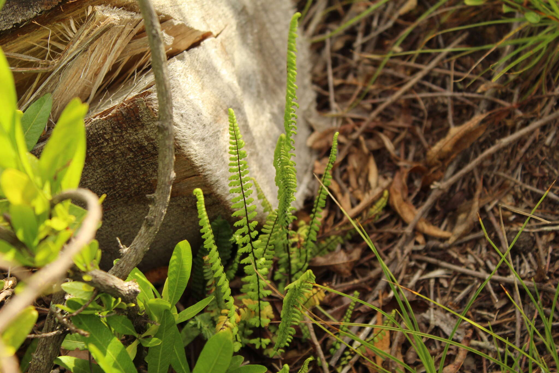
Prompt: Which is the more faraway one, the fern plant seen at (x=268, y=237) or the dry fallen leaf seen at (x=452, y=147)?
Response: Depth comparison of the fern plant seen at (x=268, y=237) and the dry fallen leaf seen at (x=452, y=147): the farther is the dry fallen leaf.

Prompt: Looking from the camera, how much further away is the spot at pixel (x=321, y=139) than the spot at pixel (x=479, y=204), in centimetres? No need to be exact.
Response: Relative to the spot at pixel (x=479, y=204), the spot at pixel (x=321, y=139) is further back by 7 cm.

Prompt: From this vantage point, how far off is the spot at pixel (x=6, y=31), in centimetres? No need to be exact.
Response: Along the camera's viewing axis, the spot at pixel (x=6, y=31) is 28 cm out.

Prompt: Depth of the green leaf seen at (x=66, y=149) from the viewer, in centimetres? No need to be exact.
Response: In camera coordinates, the green leaf seen at (x=66, y=149) has a depth of 22 cm.

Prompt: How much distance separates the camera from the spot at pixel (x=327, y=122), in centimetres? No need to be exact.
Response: From the lens, the spot at pixel (x=327, y=122) is about 47 cm away.

